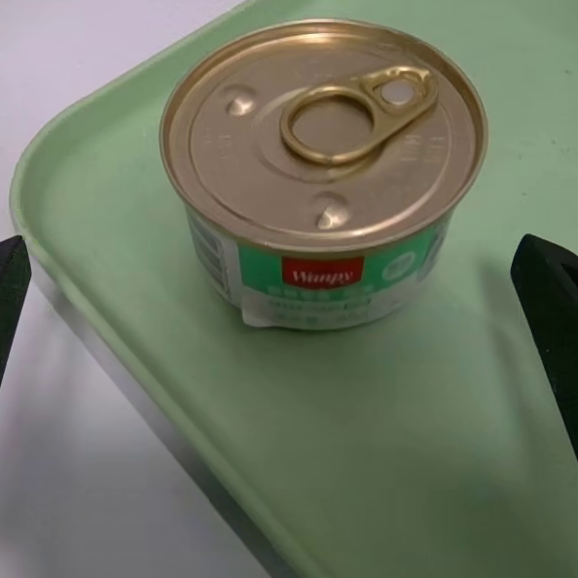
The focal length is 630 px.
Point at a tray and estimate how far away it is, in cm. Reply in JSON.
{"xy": [376, 431], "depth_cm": 13.0}
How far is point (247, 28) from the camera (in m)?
0.204
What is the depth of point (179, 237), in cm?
16.3
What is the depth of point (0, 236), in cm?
17.4
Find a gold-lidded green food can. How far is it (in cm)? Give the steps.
Position in the image: (323, 120)
Edges: (189, 220), (484, 115)
Size in pixels = √((484 - 189)² + (220 - 115)²) = 313 px
Physical size ≈ 6.3 cm
Distance = focal length × physical size / size in pixels = 630 × 6.3 / 313 = 12.7 cm
